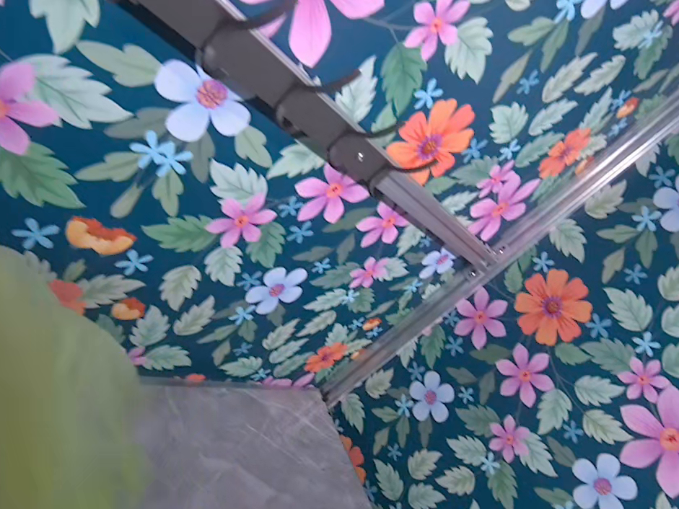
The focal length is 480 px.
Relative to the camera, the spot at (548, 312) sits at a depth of 826 millimeters.
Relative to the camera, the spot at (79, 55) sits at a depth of 348 millimeters.
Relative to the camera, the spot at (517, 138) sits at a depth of 654 millimeters.
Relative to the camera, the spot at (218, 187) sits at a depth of 489 millimeters.
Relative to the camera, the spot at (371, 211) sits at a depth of 632 millimeters.
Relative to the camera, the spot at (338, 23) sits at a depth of 408 millimeters.
